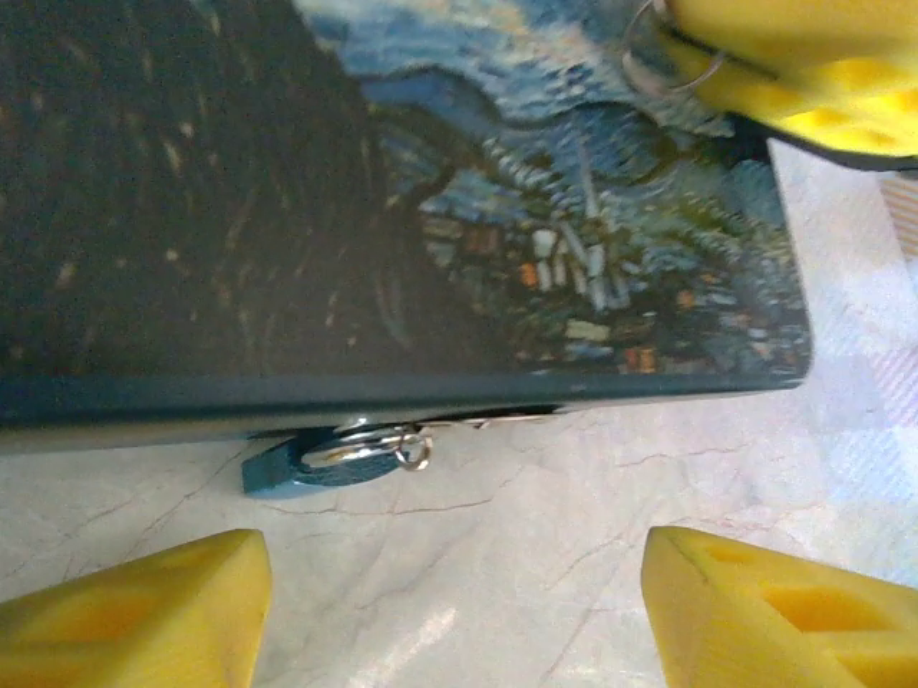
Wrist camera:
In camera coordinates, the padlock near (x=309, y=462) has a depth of four inches.
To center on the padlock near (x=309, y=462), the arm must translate left.
